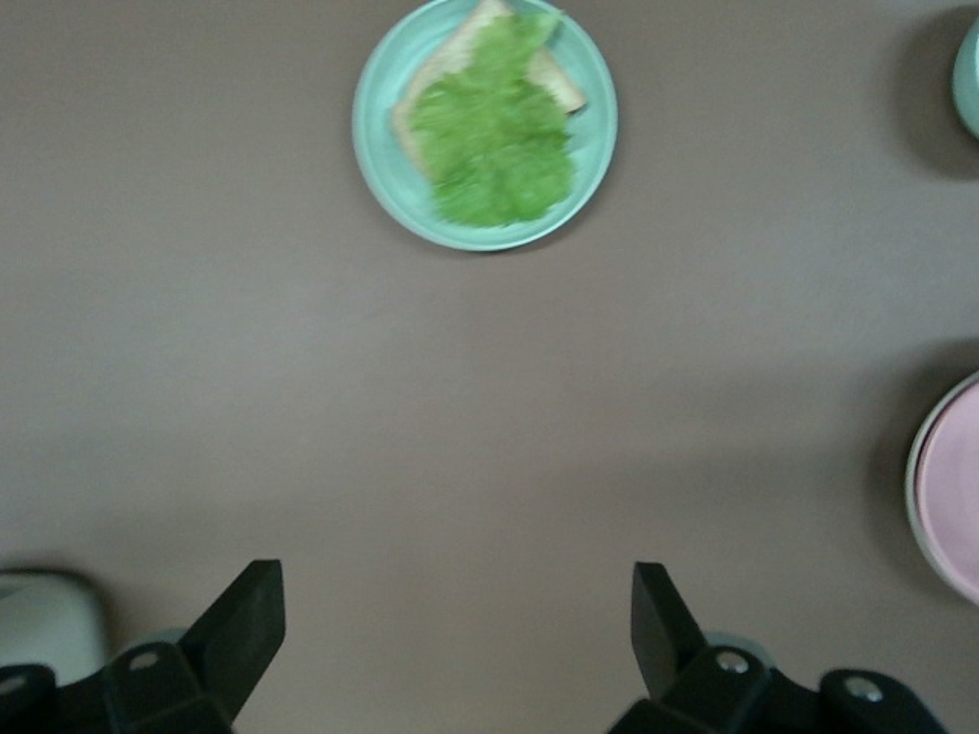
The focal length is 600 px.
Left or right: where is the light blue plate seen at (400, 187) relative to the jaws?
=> It's left for the light blue plate seen at (400, 187).
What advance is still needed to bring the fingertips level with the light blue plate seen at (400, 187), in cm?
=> 31.6 centimeters.
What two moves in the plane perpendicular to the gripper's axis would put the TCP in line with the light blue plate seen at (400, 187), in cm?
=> The in-plane displacement from the gripper axis to the light blue plate seen at (400, 187) amounts to 6.4 centimeters left and 18.1 centimeters up.
